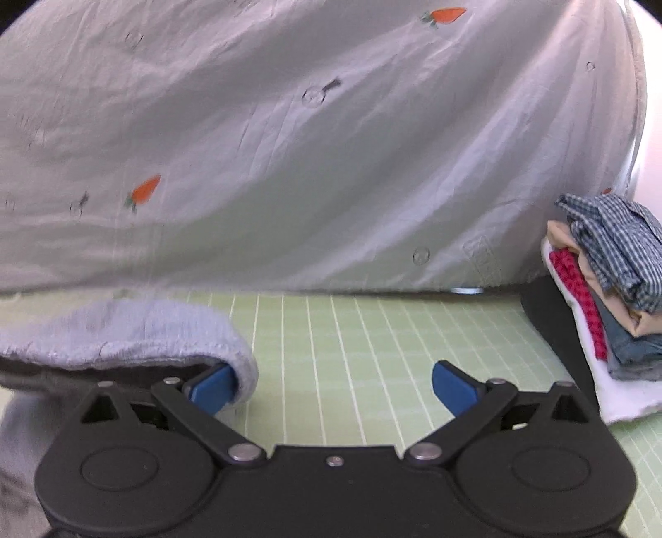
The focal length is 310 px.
Operator: In this picture, how far from the camera is the spot at pixel (239, 307)?
Robot: Looks like 43.1 centimeters.
Operator: depth of the spot at pixel (545, 218)
Robot: It's roughly 43.5 centimeters from the lens.
Operator: Is the spot at pixel (493, 212) out past 20 centimeters from the camera? (Y/N)
Robot: Y
Operator: What's the distance between the spot at pixel (239, 307) and the spot at pixel (545, 218)?
Robot: It's about 51.4 centimeters.
Operator: Give me the direct distance from the spot at pixel (493, 212) to the spot at pixel (265, 276).
Robot: Roughly 36.1 centimeters.
Operator: Compute the depth of the spot at pixel (312, 333) in camera coordinates.
Robot: I'd estimate 40.1 centimeters.
